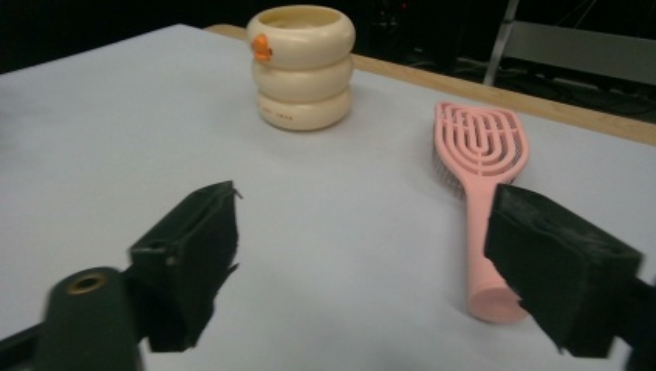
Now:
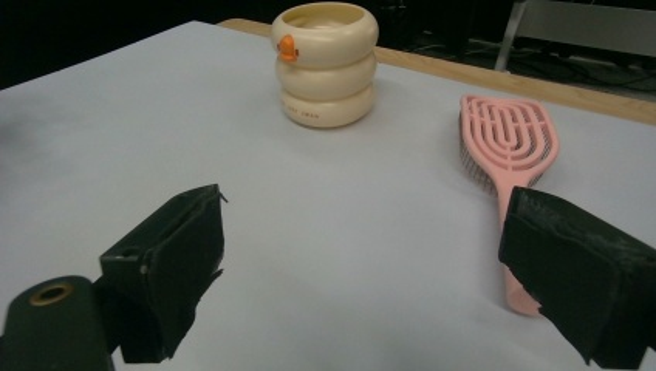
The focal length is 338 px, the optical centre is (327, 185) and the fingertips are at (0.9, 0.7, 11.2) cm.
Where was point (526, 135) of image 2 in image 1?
[498, 141]
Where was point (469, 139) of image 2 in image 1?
[441, 144]
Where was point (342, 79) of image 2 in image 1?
[317, 81]
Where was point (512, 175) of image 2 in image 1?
[483, 180]
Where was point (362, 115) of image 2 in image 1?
[338, 119]
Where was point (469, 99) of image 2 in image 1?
[444, 106]
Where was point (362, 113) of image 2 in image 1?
[338, 117]
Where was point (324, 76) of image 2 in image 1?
[298, 77]
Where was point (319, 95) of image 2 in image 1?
[294, 96]
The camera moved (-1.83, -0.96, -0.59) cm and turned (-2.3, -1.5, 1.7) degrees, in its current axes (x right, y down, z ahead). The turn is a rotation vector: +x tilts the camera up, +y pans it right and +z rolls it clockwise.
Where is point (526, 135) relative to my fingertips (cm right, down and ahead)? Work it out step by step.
Match in image 1: (498, 141)
Lens distortion: small, but the point shifts too little to triangulate reliably
Depth ≈ 27.3 cm
Right of the camera ≈ 16.3 cm
Down from the camera ≈ -4.1 cm
Offset = (right, down, depth) - fingertips = (16.3, -4.1, 27.3) - (0.9, 0.7, 11.2) = (15.4, -4.8, 16.1) cm
If I closed now, would that point be between the fingertips? no
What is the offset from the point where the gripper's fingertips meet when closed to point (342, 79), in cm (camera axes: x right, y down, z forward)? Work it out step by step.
Match in image 1: (317, 81)
Lens distortion: small
With the camera's turn undone = (317, 81) rotated by (2.3, 1.5, -1.7) degrees = (322, 66)
Shift in x = 322 - 342 = -20 px
Pixels from centre = 322 - 327 = -5 px
Depth = (focal length · move right - pixels from centre · move ahead) / shift = (338 · (-1.83) - (-5) · (-0.59)) / (-20) = (-618.54 - 2.95) / (-20) = -621.49 / (-20) = 31.1 cm
Right of the camera = (x - centre x) · depth / focal length = (342 - 327) · 31.1 / 338 = 1.4 cm
Down from the camera = (y - centre y) · depth / focal length = (79 - 185) · 31.1 / 338 = -9.8 cm
Offset = (right, down, depth) - fingertips = (1.4, -9.8, 31.1) - (0.9, 0.7, 11.2) = (0.5, -10.5, 19.9) cm
If I closed now, would that point be between the fingertips? no
